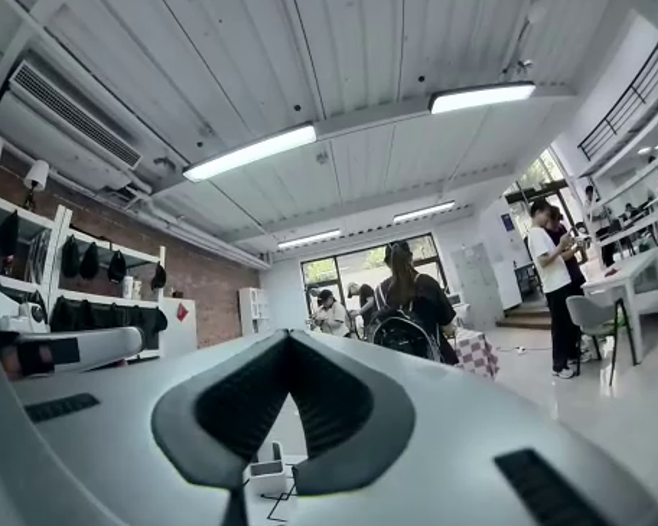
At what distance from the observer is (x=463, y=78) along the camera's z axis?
1.537m

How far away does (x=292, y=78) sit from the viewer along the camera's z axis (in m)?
1.327

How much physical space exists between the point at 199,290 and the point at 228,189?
1.844 meters

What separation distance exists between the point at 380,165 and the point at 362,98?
4.003 ft

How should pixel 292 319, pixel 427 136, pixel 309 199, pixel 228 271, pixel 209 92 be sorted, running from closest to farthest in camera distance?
pixel 209 92, pixel 427 136, pixel 309 199, pixel 228 271, pixel 292 319

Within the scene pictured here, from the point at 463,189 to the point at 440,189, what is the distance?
618 mm

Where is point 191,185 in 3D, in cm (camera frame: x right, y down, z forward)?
(-175.8, -97.1, 231.9)

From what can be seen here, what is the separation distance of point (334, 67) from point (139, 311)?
8.405 feet

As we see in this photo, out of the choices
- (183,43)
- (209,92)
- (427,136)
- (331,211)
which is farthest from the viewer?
(331,211)

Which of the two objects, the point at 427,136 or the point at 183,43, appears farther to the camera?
the point at 427,136

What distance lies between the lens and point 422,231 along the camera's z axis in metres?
5.295

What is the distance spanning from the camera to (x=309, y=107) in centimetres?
165.4

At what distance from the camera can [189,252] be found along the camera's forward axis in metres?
3.183

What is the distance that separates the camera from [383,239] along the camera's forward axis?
5.290m

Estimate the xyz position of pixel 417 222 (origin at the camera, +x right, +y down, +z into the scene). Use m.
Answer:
(2.240, -0.959, 5.338)

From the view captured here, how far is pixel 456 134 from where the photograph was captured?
2422 millimetres

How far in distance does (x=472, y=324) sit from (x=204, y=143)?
5.881 metres

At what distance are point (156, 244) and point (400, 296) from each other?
306.4 centimetres

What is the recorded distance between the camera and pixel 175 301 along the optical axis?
194.6cm

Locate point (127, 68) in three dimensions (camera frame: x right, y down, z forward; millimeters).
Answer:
(-1382, -1341, 745)

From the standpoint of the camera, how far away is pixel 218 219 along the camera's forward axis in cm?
341.0

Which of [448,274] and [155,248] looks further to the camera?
[448,274]

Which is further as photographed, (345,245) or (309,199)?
(345,245)
